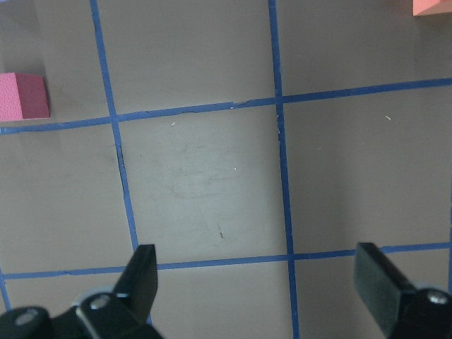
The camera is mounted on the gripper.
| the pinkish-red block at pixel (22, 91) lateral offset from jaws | left: 295 mm |
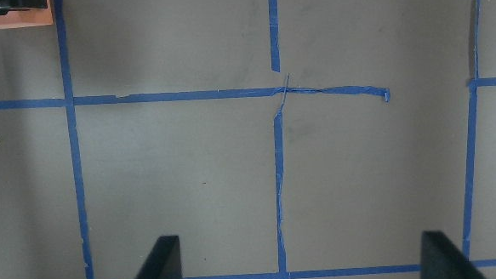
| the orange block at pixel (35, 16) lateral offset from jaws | left: 251 mm |
